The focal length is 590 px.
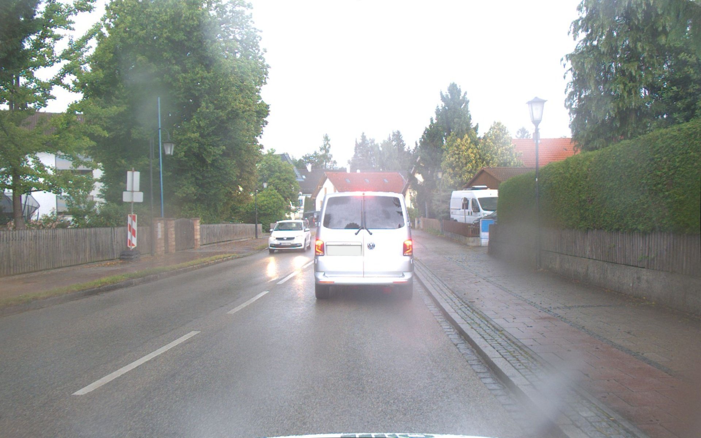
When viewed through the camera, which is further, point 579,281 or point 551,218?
point 551,218

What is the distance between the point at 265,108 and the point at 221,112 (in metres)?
11.5

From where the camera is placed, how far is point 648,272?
9378 mm

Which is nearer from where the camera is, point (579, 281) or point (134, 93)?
point (579, 281)

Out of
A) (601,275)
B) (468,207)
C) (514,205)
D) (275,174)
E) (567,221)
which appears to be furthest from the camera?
(275,174)

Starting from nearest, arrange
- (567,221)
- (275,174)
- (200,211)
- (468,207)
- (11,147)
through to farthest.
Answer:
(567,221) < (11,147) < (200,211) < (468,207) < (275,174)

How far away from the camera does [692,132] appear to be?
8.06m

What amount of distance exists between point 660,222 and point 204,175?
23.7 m

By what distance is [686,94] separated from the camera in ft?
45.6

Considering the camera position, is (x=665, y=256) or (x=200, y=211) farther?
(x=200, y=211)

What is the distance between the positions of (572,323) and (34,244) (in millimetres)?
12633

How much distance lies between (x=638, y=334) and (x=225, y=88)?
25.5 m

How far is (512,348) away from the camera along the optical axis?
20.9 feet

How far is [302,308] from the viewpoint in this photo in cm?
1024

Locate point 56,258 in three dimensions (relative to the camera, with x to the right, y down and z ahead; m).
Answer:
(-7.89, 1.07, 15.49)

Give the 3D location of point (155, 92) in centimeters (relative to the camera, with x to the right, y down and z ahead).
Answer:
(-942, -549, 2770)

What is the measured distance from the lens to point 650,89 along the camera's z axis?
14.9 m

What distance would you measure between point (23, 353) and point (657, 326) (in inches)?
295

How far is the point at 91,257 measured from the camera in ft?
57.4

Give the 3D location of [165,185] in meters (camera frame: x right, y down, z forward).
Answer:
(-9.38, -1.38, 28.92)

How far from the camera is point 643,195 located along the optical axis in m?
9.34

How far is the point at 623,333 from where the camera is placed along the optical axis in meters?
6.99

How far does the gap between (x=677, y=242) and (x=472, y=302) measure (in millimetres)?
3167
